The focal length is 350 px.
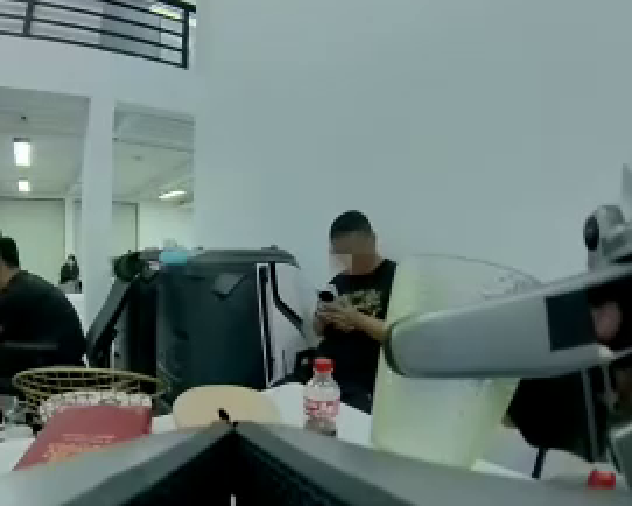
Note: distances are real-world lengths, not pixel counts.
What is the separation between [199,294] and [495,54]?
1541mm

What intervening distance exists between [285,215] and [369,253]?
0.78 metres

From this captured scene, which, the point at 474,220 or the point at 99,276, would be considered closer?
the point at 474,220

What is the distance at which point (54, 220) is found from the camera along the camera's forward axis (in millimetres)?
5286

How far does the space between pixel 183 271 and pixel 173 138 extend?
2.98m

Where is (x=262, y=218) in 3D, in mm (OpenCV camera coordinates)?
(-341, -228, 2249)

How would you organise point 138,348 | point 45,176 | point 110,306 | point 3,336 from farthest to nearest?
point 45,176 → point 138,348 → point 110,306 → point 3,336

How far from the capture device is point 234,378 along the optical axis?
4.877 ft

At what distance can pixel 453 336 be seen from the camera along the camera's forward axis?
0.13m

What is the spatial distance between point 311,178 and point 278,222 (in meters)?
0.36

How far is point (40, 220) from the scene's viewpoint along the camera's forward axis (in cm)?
509.9

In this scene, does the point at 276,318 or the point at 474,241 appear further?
the point at 276,318

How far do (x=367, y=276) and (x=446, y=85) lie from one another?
86.9 centimetres

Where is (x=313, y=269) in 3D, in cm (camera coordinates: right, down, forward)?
(-1.0, 8.9, 193.9)

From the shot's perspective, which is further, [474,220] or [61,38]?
[61,38]

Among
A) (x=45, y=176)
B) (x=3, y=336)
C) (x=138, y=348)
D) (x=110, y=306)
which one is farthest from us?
(x=45, y=176)

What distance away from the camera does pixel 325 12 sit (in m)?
1.83

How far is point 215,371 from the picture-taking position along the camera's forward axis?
1432mm

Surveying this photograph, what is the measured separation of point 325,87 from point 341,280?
3.533 ft

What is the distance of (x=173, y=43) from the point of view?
119.17 inches

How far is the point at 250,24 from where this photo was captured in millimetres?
2317

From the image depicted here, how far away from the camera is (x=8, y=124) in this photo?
2.68 meters

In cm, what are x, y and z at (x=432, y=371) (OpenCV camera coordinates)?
(4.6, 4.5, 13.4)
